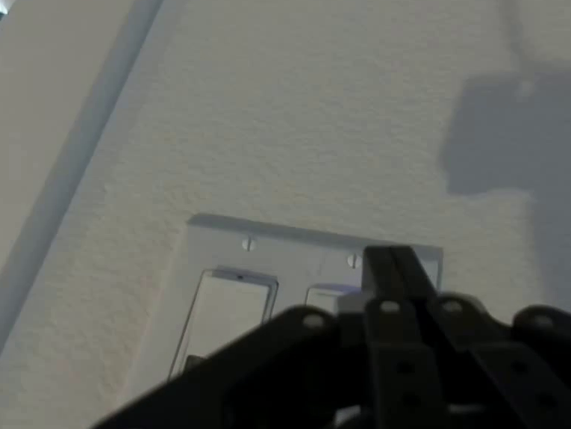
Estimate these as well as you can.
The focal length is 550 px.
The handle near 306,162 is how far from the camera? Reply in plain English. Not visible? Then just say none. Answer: none
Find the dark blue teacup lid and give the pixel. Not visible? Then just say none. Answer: none
